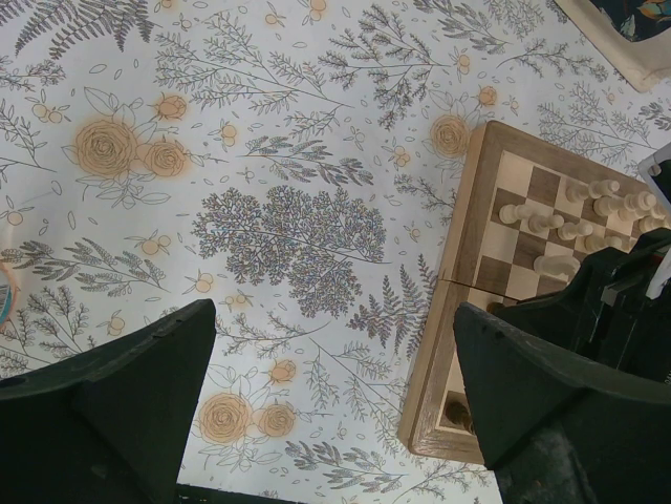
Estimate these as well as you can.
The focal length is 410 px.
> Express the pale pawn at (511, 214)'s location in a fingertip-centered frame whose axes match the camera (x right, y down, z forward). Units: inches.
(5.9, -2.1, 7.7)
